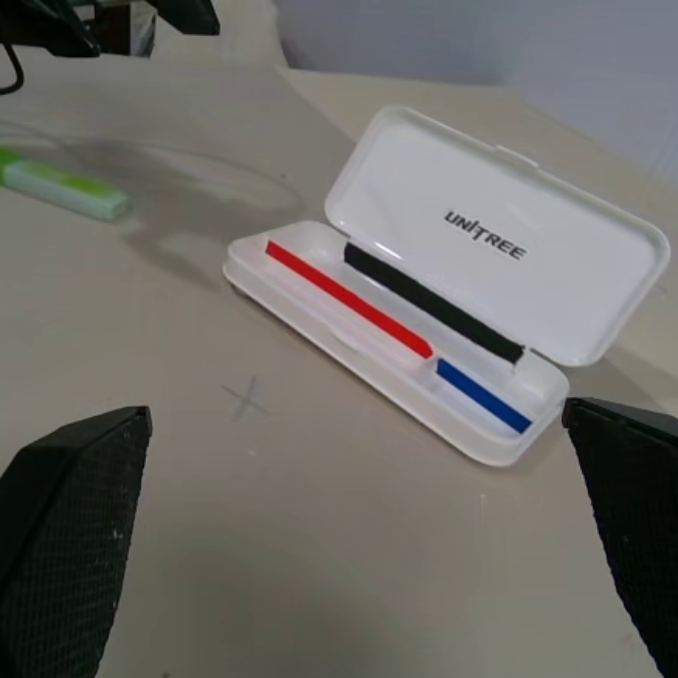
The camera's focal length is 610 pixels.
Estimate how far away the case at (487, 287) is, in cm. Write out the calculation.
Actual span ≈ 19.0 cm
Opposite edges: (338, 179), (590, 362)
Span in the image = √((590 - 338)² + (362 - 179)²) = 311 px
Depth = focal length × actual span / span in the image = 610 × 19.0 / 311 = 37.3 cm
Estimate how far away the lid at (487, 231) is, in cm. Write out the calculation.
Actual span ≈ 19.2 cm
Opposite edges: (350, 158), (633, 309)
Span in the image = √((633 - 350)² + (309 - 158)²) = 321 px
Depth = focal length × actual span / span in the image = 610 × 19.2 / 321 = 36.5 cm
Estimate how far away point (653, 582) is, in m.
0.076
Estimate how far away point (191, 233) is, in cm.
41.8
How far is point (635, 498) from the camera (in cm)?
8.1
